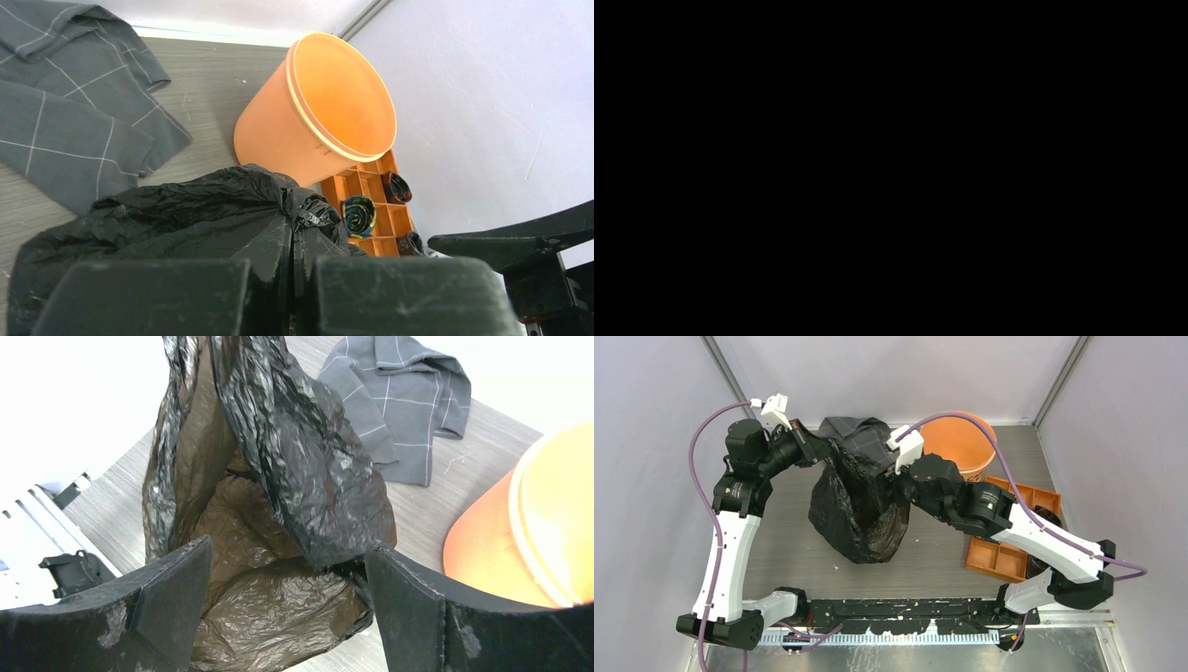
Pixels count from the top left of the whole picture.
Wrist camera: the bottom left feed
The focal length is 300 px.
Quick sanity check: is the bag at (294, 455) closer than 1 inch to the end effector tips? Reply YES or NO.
NO
